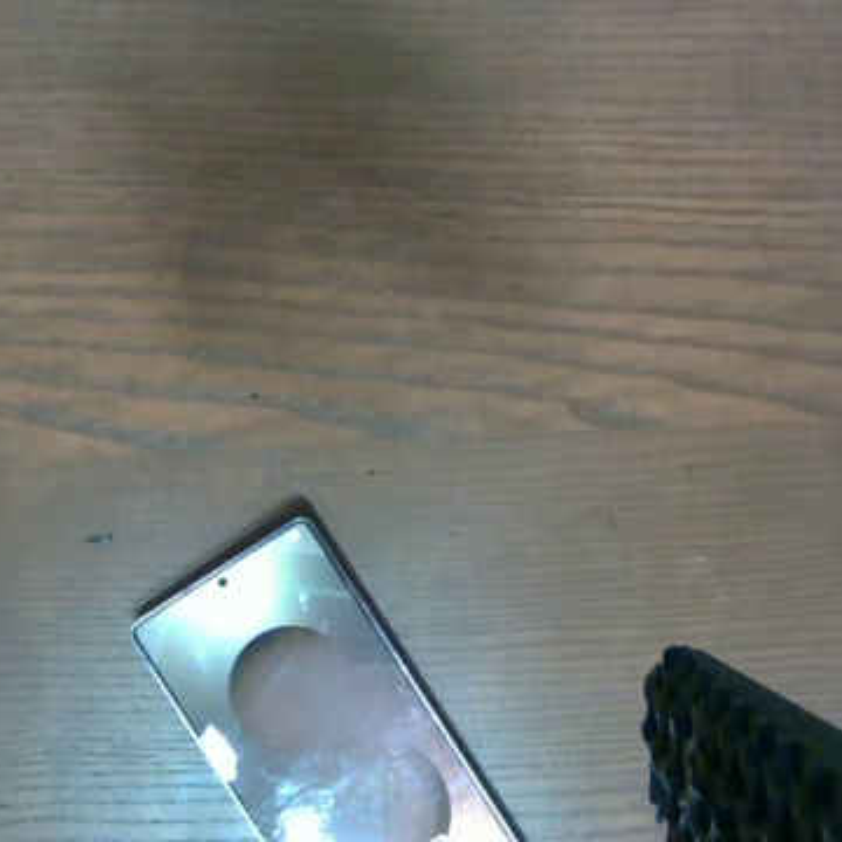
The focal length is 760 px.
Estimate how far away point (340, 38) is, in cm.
29.9
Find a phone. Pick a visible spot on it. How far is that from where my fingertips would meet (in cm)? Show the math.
Where the fingertips would meet: at (316, 691), depth ≈ 9.5 cm
Phone: at (267, 646), depth ≈ 27.5 cm
Forward = object depth − fingertip depth = 27.5 − 9.5 = 18.0 cm
Right of the fingertips ≈ -1.9 cm
Down from the fingertips ≈ 4.8 cm
Straight-line distance = √(forward² + right² + down²) = √(18.0² + (-1.9)² + 4.8²) = 18.7 cm
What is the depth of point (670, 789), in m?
0.092
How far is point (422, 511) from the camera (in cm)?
29.0
